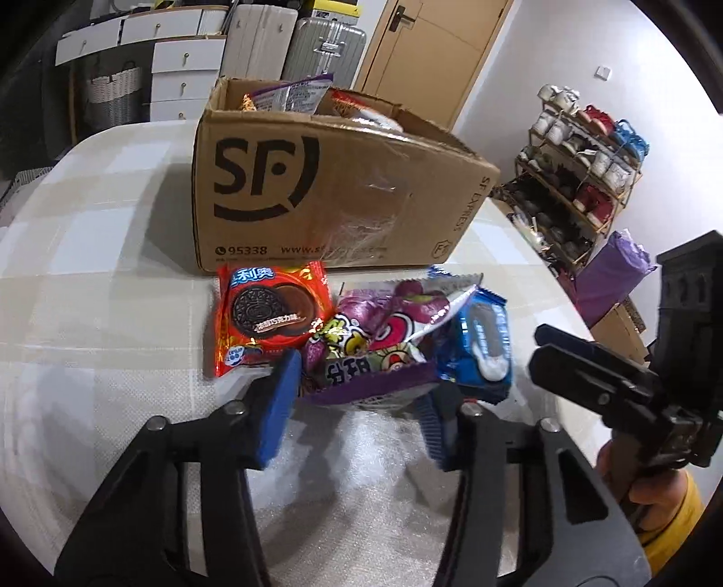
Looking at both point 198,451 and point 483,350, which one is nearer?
point 198,451

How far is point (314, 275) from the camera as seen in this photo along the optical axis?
6.18 inches

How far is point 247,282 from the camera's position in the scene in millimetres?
137

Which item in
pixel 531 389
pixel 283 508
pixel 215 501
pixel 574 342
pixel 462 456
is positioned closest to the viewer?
pixel 215 501

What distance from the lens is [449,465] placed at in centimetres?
6.3

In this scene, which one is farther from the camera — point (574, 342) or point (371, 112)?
point (371, 112)

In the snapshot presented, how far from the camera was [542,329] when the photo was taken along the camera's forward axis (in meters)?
0.17

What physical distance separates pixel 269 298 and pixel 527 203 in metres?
1.69

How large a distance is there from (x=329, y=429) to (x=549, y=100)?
1893 millimetres

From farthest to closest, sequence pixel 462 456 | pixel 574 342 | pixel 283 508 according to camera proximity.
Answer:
pixel 574 342
pixel 283 508
pixel 462 456

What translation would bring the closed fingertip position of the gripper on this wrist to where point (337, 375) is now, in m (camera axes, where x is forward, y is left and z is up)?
(-0.027, 0.006, 0.000)

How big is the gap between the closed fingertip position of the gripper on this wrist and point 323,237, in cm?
7.0

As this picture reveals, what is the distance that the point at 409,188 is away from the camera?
0.483ft

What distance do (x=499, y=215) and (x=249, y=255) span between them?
1.341 feet

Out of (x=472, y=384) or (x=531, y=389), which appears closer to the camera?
(x=472, y=384)

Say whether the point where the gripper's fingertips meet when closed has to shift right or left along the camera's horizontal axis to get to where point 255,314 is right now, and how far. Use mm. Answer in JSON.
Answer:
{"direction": "left", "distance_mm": 48}

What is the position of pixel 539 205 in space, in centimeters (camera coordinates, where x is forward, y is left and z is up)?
(137.0, -113.1, 49.7)

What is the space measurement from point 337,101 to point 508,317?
25.6cm

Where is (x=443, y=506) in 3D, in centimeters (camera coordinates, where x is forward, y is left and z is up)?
(10.9, -4.8, -11.9)

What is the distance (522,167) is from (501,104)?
0.79 metres

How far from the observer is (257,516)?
86mm

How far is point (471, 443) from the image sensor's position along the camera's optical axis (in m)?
0.06

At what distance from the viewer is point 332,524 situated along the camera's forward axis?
92 millimetres

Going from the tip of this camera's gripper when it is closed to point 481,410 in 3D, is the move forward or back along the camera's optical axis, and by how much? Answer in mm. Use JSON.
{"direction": "back", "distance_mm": 58}

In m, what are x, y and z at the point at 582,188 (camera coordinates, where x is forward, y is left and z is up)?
(1.090, -1.279, 0.553)

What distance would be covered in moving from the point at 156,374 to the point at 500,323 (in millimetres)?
187

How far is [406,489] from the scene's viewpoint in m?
0.11
